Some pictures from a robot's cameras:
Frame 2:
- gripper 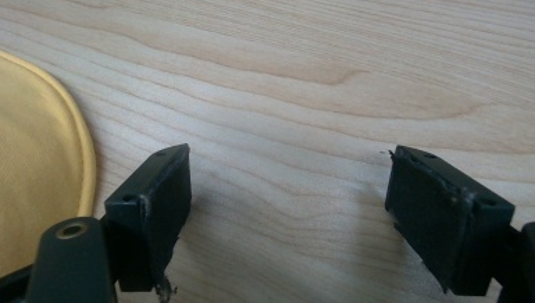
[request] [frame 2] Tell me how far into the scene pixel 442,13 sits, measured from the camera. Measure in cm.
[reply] 15.8 cm
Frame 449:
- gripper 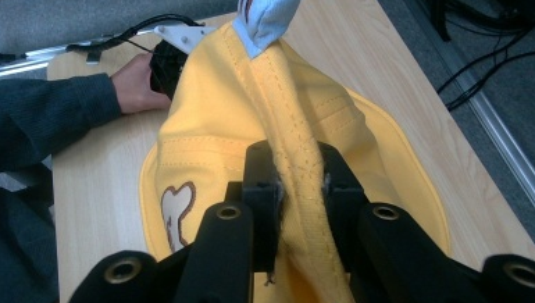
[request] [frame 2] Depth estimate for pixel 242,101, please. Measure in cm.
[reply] 12.8 cm
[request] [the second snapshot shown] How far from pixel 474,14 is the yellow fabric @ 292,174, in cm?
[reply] 166.0 cm
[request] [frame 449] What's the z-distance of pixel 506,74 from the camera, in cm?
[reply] 126.0 cm
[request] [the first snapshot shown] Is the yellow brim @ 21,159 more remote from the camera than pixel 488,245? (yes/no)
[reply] yes
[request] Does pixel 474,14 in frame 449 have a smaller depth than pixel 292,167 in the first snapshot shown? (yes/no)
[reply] no
